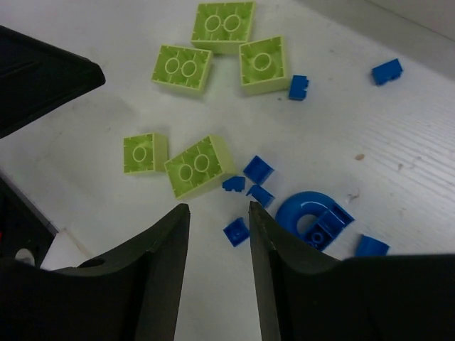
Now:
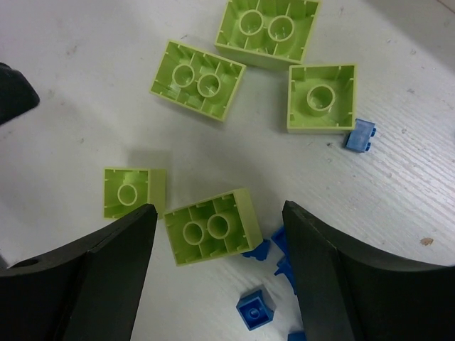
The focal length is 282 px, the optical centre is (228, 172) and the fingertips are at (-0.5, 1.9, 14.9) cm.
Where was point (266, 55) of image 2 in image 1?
[224, 41]
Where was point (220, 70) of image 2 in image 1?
[196, 58]
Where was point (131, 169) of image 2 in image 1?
[141, 134]
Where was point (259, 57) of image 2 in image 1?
[220, 43]
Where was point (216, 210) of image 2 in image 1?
[199, 152]
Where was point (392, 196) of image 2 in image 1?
[329, 128]
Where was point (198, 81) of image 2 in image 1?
[182, 67]
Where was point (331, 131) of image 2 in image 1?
[276, 86]
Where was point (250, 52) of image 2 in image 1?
[214, 42]
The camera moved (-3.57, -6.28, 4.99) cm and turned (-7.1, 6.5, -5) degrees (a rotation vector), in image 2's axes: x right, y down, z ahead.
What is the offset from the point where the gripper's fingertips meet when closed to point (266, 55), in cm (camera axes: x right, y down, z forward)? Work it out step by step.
Match in image 1: (224, 41)
Lens distortion: small
With the camera's turn undone = (224, 41) rotated by (7.1, -6.5, 5) degrees = (204, -7)
Shift in x = 204 − 266 = -62 px
Pixels from centre = 204 − 228 = -24 px
Depth = (focal length × move right − pixels from centre × move ahead) / shift = (282 × (-3.57) − (-24) × 4.99) / (-62) = (-1006.74 − (-119.76)) / (-62) = -886.98 / (-62) = 14.3 cm
Right of the camera = (x − centre x) × depth / focal length = (266 − 228) × 14.3 / 282 = 1.9 cm
Down from the camera = (y − centre y) × depth / focal length = (55 − 172) × 14.3 / 282 = -5.9 cm
From the fingertips = (right, down, depth) − fingertips = (1.9, -5.9, 14.3) − (-0.5, 1.9, 14.9) = (2.4, -7.8, -0.6) cm
Between the fingers? no
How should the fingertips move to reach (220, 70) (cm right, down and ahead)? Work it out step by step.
Match in image 1: (196, 58)
Lens distortion: small
With the camera's turn undone = (196, 58) rotated by (7.1, -6.5, 5) degrees = (173, 8)
Shift in y = 8 − 70 = -62 px
Pixels from centre = 8 − 172 = -164 px
Depth = (focal length × move down − pixels from centre × move ahead) / shift = (282 × (-6.28) − (-164) × 4.99) / (-62) = (-1770.96 − (-818.36)) / (-62) = -952.6 / (-62) = 15.4 cm
Right of the camera = (x − centre x) × depth / focal length = (220 − 228) × 15.4 / 282 = -0.4 cm
Down from the camera = (y − centre y) × depth / focal length = (70 − 172) × 15.4 / 282 = -5.6 cm
From the fingertips = (right, down, depth) − fingertips = (-0.4, -5.6, 15.4) − (-0.5, 1.9, 14.9) = (0.1, -7.5, 0.5) cm
Between the fingers? no
